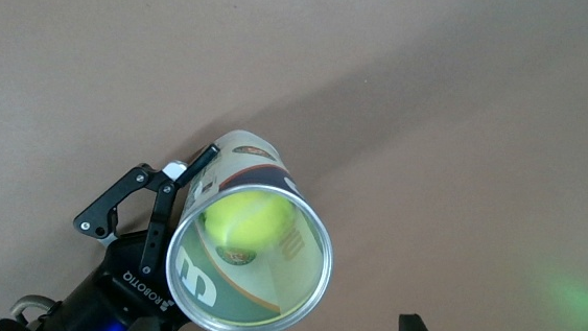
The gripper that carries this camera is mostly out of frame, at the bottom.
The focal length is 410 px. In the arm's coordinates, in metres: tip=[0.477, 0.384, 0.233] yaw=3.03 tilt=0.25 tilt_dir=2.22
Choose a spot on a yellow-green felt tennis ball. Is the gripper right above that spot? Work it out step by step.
Yellow-green felt tennis ball: at (248, 219)
Spot straight below the gripper: (262, 227)
Offset right in the image ≈ -0.008 m
Offset up in the image ≈ 0.006 m
Image right, in the arm's axes = (cos(yaw), sin(yaw)) = (cos(3.03), sin(3.03)) = (-0.994, 0.111)
Image up, in the arm's axes = (-sin(yaw), cos(yaw)) = (-0.111, -0.994)
Move = offset right · image right + offset up · image up = -0.008 · (-0.994, 0.111) + 0.006 · (-0.111, -0.994) = (0.007, -0.007) m
Goal = tip + move = (0.477, 0.384) + (0.007, -0.007) = (0.484, 0.377) m
Distance to move = √(0.007² + (-0.007)²) = 0.010 m
Lined up (within 0.02 m)? 0.010 < 0.02, so yes
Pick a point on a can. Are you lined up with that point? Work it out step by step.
Can: at (245, 283)
Spot straight below the gripper: (262, 227)
Offset right in the image ≈ -0.012 m
Offset up in the image ≈ -0.026 m
Image right, in the arm's axes = (cos(yaw), sin(yaw)) = (cos(3.03), sin(3.03)) = (-0.994, 0.111)
Image up, in the arm's axes = (-sin(yaw), cos(yaw)) = (-0.111, -0.994)
Move = offset right · image right + offset up · image up = -0.012 · (-0.994, 0.111) + (-0.026) · (-0.111, -0.994) = (0.015, 0.025) m
Goal = tip + move = (0.477, 0.384) + (0.015, 0.025) = (0.492, 0.409) m
Distance to move = √(0.015² + 0.025²) = 0.029 m
Lined up (within 0.02 m)? 0.029 ≥ 0.02, so no
